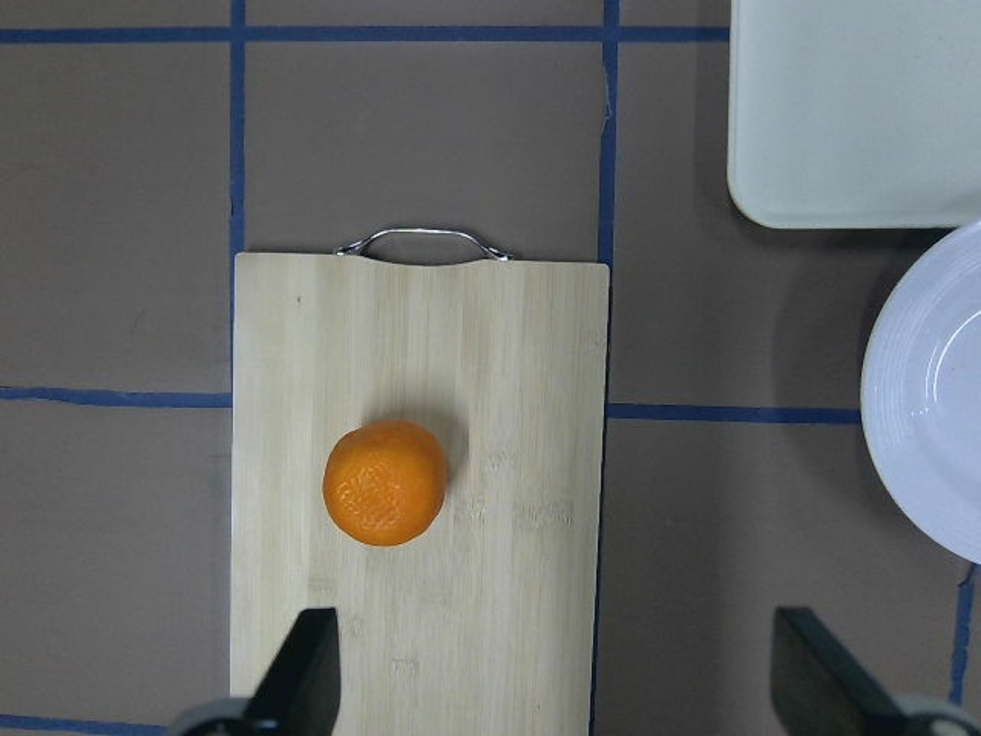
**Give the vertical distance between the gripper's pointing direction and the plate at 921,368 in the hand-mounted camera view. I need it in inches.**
Nudge it 1.1 inches up.

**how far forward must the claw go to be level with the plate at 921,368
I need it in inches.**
10.8 inches ahead.

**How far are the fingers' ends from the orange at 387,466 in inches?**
roughly 9.7 inches

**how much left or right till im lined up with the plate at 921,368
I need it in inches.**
For the plate at 921,368: 9.6 inches right.

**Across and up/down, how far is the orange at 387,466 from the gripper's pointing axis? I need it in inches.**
It's 2.9 inches left and 0.9 inches down.

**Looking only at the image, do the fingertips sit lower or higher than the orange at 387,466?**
In the image, the fingertips appear lower than the orange at 387,466.

